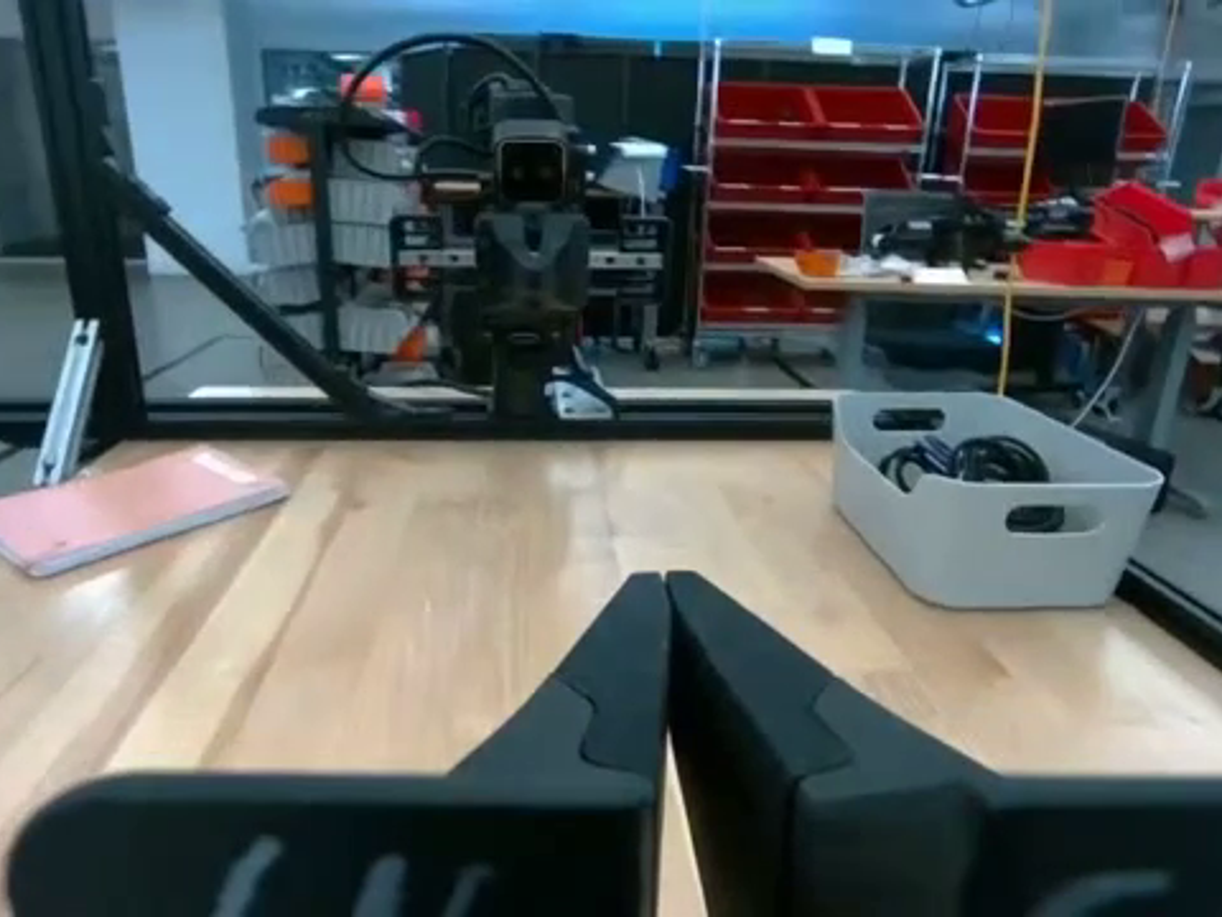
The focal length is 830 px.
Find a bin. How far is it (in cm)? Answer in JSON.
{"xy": [1085, 536], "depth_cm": 44.6}
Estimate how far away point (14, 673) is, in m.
0.390
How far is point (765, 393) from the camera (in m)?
0.872
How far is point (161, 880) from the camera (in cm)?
3.7
